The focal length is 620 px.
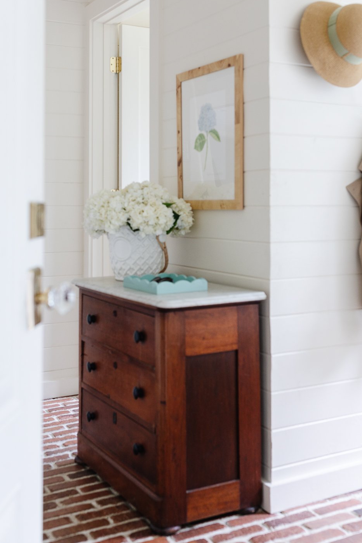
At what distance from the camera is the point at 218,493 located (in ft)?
7.68

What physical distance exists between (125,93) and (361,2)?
5.85 feet

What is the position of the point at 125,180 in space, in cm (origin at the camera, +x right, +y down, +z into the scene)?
(-36, -60, 399)

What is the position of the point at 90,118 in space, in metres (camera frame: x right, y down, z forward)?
(-0.58, -0.99, 3.93)

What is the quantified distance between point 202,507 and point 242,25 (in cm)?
189

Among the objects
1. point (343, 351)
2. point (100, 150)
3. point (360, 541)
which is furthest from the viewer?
point (100, 150)

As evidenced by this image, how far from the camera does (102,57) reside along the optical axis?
154 inches

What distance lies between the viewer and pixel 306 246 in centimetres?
248

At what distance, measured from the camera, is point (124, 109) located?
3975 millimetres

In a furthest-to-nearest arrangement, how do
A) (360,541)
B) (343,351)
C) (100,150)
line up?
(100,150), (343,351), (360,541)

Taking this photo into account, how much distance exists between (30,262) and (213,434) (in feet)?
5.23

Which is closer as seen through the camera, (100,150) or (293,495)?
(293,495)

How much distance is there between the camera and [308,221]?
2484mm

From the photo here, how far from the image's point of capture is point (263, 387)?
2.45 m

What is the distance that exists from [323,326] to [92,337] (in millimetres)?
1038

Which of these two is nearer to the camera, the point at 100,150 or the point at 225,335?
the point at 225,335

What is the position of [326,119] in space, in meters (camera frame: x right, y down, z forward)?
(0.59, -0.62, 2.51)

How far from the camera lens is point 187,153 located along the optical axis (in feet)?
9.45

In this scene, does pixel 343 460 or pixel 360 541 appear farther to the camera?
pixel 343 460

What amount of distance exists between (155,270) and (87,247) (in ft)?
4.35

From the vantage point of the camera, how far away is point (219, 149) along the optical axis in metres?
2.65

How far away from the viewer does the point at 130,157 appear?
4.01 m

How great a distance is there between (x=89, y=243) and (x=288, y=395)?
194 cm
